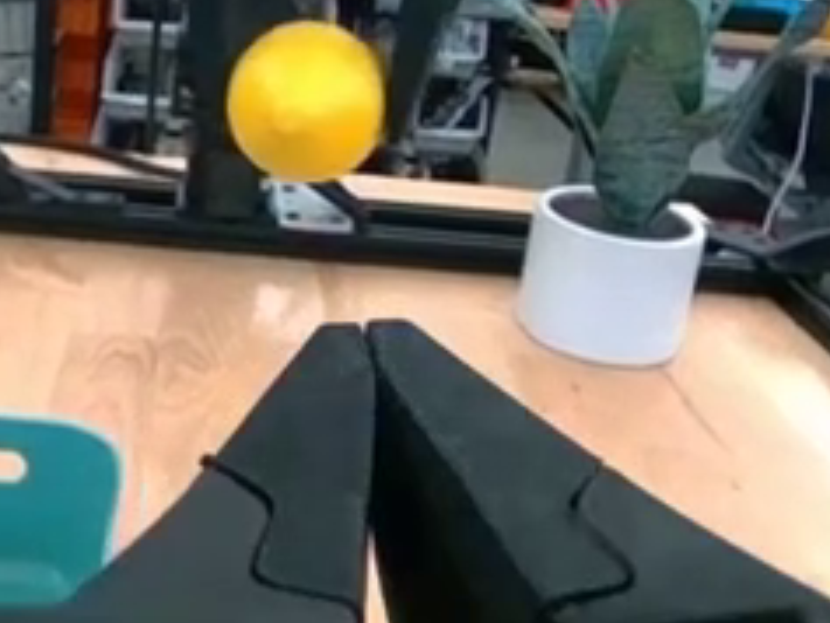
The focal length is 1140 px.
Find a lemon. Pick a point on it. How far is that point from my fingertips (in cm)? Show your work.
Where the fingertips would meet: pixel (361, 368), depth ~ 10.9 cm
Lemon: pixel (302, 78), depth ~ 28.8 cm
Forward = object depth - fingertip depth = 28.8 - 10.9 = 17.9 cm
Right of the fingertips ~ 0.2 cm
Down from the fingertips ~ -4.3 cm
Distance = sqrt(forward**2 + right**2 + down**2) = sqrt(17.9**2 + 0.2**2 + (-4.3)**2) = 18.4 cm
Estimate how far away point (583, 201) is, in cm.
65.1
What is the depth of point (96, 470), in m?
0.392
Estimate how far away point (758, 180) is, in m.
2.759
